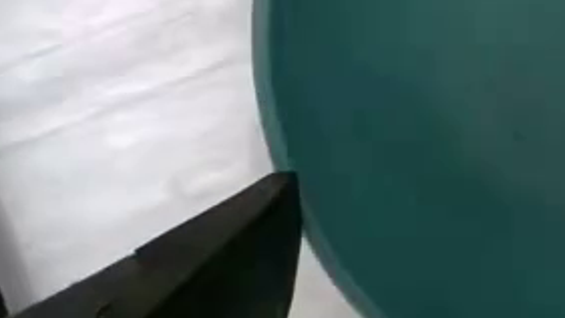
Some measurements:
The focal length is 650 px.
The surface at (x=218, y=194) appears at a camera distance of 8.1 in.
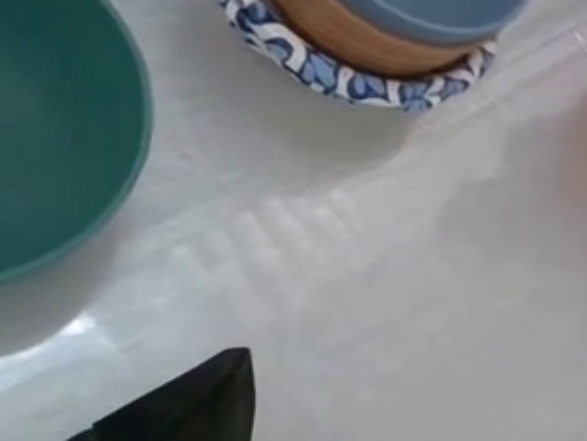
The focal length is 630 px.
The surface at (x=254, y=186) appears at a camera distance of 14.2 in.
